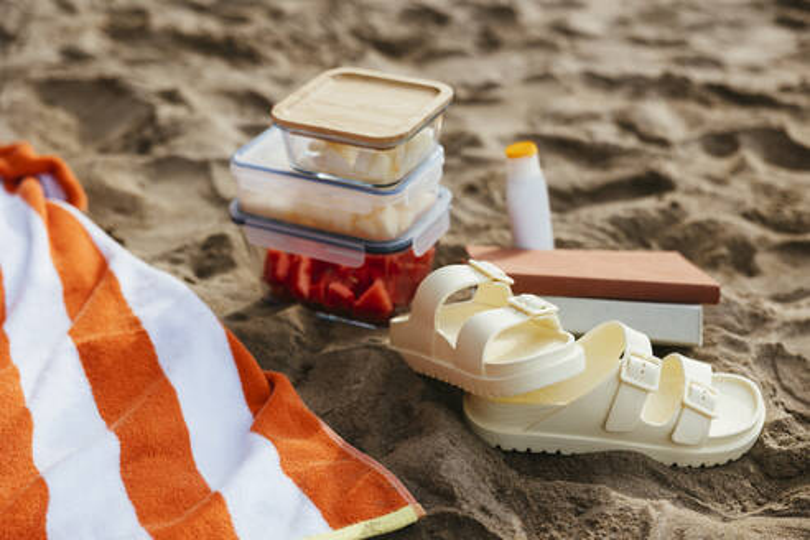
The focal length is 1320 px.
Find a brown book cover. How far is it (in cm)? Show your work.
Pixel: (601, 275)
Opposite edges: (470, 256), (716, 285)
Apparent span = √((716 − 470)² + (285 − 256)²) = 248 px
Physical span ≈ 22.3 cm
Depth = focal length × physical span / apparent span = 1320 × 22.3 / 248 = 118.7 cm
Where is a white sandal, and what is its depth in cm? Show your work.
Pixel: (629, 405)
Opposite edges: (465, 405), (764, 405)
Apparent span = 764 − 465 = 299 px
Physical span ≈ 24.0 cm
Depth = focal length × physical span / apparent span = 1320 × 24.0 / 299 = 106.0 cm
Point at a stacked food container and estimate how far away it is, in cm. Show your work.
Pixel: (346, 193)
Opposite edges: (320, 308), (379, 74)
Apparent span = √((379 − 320)² + (308 − 74)²) = 241 px
Physical span ≈ 21.6 cm
Depth = focal length × physical span / apparent span = 1320 × 21.6 / 241 = 118.3 cm
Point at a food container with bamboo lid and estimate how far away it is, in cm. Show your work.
Pixel: (363, 124)
Opposite edges: (275, 124), (442, 117)
Apparent span = √((442 − 275)² + (124 − 117)²) = 167 px
Physical span ≈ 14.7 cm
Depth = focal length × physical span / apparent span = 1320 × 14.7 / 167 = 116.2 cm
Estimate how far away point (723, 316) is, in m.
1.230
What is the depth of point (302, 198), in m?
1.177
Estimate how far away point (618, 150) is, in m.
1.491
